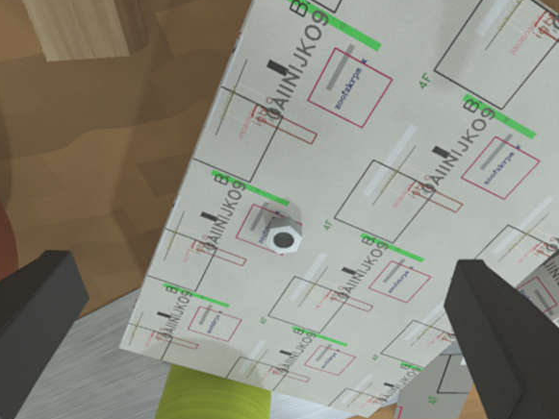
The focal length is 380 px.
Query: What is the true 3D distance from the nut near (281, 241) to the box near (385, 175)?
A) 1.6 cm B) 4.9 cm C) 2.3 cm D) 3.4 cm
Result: B
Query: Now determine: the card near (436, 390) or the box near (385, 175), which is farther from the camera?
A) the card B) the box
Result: A
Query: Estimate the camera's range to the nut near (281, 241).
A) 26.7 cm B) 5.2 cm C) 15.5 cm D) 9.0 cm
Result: C
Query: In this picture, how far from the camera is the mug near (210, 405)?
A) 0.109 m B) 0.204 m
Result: B
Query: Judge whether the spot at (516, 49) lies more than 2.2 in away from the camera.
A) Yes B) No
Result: A
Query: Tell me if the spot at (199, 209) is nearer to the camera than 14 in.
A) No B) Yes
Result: B
